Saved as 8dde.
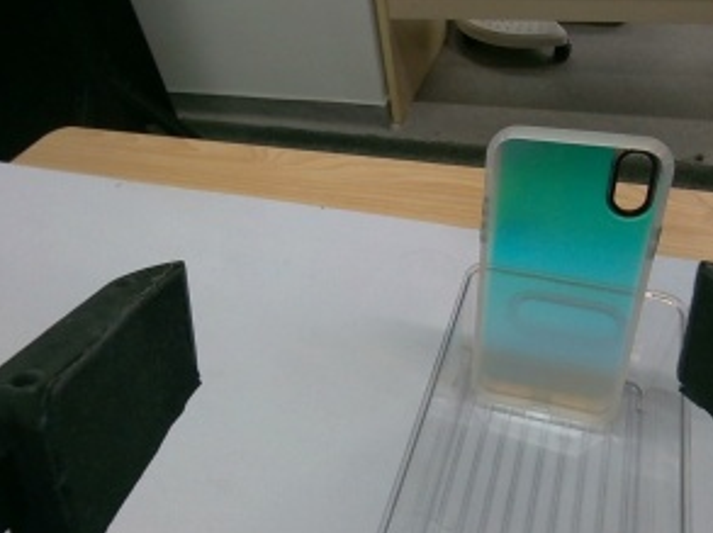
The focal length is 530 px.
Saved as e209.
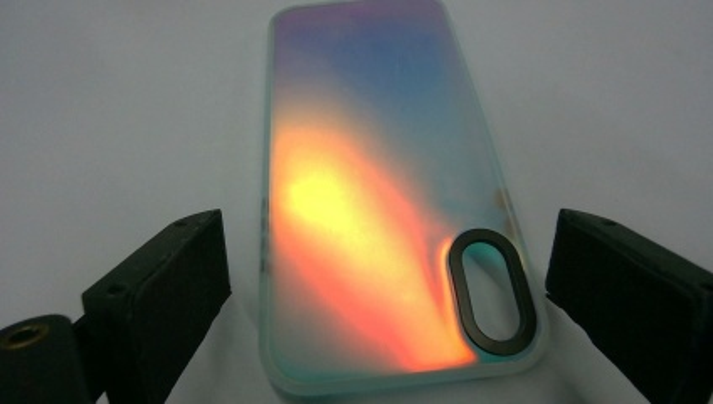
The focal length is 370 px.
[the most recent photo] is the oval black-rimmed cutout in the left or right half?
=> right
